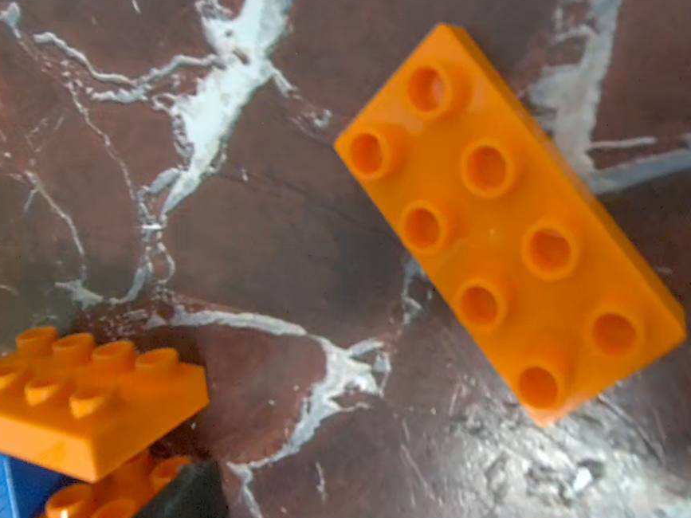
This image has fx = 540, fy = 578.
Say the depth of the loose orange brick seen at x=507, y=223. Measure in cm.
It's about 8.9cm away.
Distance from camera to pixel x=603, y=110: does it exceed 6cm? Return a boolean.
True
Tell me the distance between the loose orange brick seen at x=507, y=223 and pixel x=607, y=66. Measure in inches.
Approximately 1.2in.
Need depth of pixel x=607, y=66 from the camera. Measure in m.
Estimated at 0.082m.
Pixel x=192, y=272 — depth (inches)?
6.0in from the camera.
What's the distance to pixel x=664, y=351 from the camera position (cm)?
About 8.1cm from the camera.
